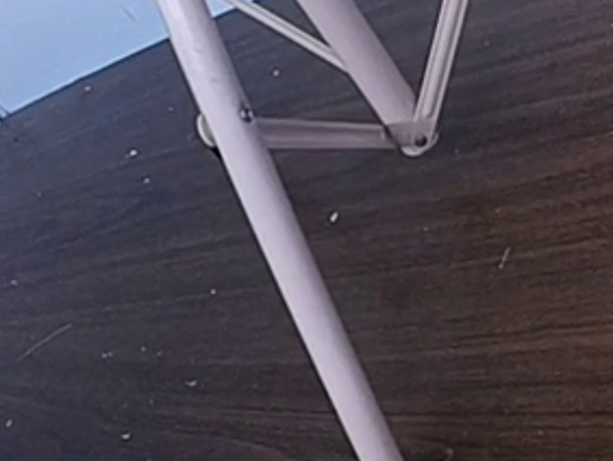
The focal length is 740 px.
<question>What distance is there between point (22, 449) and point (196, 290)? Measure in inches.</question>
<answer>~5.9 in</answer>
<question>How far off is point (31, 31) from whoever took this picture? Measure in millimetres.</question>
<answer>It's 778 mm away.</answer>
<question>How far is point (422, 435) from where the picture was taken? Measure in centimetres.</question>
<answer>Its depth is about 27.6 cm.</answer>
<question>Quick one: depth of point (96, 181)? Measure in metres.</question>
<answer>Approximately 0.587 m.</answer>
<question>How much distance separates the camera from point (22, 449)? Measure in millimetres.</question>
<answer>Its depth is about 418 mm.</answer>
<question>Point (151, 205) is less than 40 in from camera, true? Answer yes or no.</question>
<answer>yes</answer>
